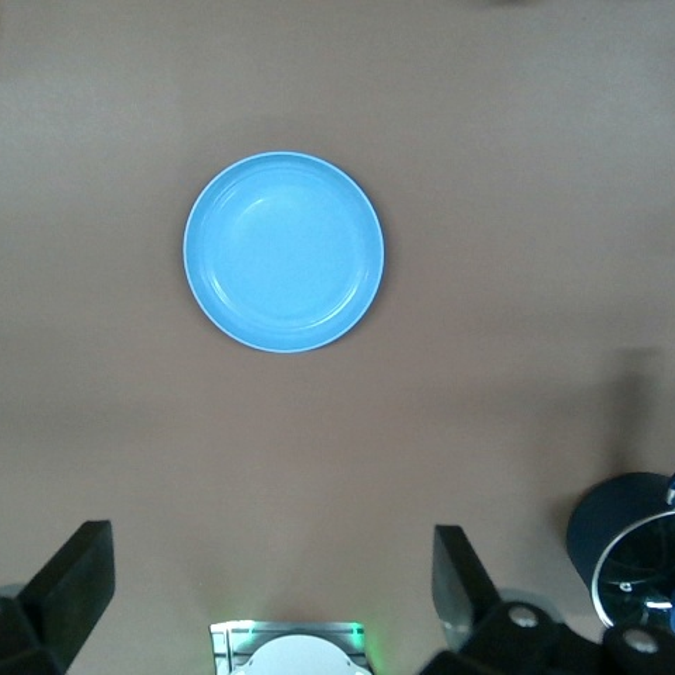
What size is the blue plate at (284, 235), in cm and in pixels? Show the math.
Physical span ≈ 19.9 cm
Edges: (284, 152), (284, 352)
Span in the image = 352 - 152 = 200 px
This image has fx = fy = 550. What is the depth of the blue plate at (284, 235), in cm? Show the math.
Depth = focal length * physical span / span in the image = 550 * 19.9 / 200 = 54.7 cm
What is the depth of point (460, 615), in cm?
12.0
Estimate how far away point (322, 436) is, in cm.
61.6
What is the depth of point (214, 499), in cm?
64.2
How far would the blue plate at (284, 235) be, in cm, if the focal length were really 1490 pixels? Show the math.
Depth = focal length * physical span / span in the image = 1490 * 19.9 / 200 = 148.3 cm
